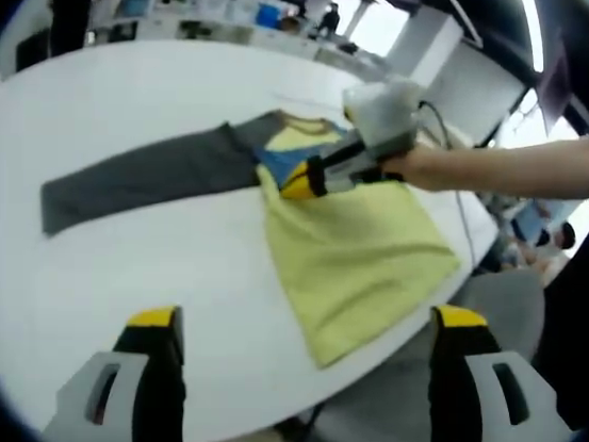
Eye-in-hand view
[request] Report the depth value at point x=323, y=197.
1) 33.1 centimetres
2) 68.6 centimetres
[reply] 1
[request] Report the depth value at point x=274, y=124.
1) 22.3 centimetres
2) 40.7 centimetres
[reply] 2
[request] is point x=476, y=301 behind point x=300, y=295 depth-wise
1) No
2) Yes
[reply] 2
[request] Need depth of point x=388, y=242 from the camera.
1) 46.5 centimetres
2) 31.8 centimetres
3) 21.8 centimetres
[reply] 2
